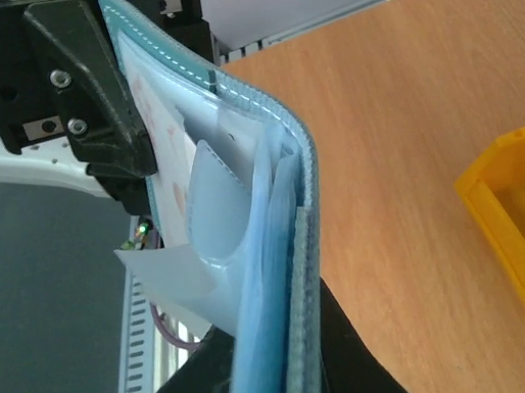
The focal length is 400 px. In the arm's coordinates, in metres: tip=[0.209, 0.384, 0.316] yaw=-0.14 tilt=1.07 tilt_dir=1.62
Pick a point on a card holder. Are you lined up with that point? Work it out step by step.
Card holder: at (242, 105)
Going straight down, the gripper lands at: (398, 384)
Offset right in the image ≈ 0.004 m
Offset up in the image ≈ 0.027 m
Image right, in the arm's axes = (cos(yaw), sin(yaw)) = (cos(-0.14), sin(-0.14)) = (0.990, -0.140)
Image up, in the arm's axes = (-sin(yaw), cos(yaw)) = (0.140, 0.990)
Move = offset right × image right + offset up × image up = 0.004 × (0.990, -0.140) + 0.027 × (0.140, 0.990) = (0.008, 0.026) m
Target = tip + move = (0.209, 0.384) + (0.008, 0.026) = (0.217, 0.410) m
Distance to move = √(0.008² + 0.026²) = 0.027 m
Lined up (within 0.02 m)? 0.027 ≥ 0.02, so no
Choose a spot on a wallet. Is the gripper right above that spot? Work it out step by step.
Wallet: at (233, 190)
Going straight down, the gripper lands at: (398, 384)
Offset right in the image ≈ -0.001 m
Offset up in the image ≈ 0.014 m
Image right, in the arm's axes = (cos(yaw), sin(yaw)) = (cos(-0.14), sin(-0.14)) = (0.990, -0.140)
Image up, in the arm's axes = (-sin(yaw), cos(yaw)) = (0.140, 0.990)
Move = offset right × image right + offset up × image up = -0.001 × (0.990, -0.140) + 0.014 × (0.140, 0.990) = (0.001, 0.014) m
Target = tip + move = (0.209, 0.384) + (0.001, 0.014) = (0.210, 0.398) m
Distance to move = √(0.001² + 0.014²) = 0.014 m
Lined up (within 0.02 m)? 0.014 < 0.02, so yes
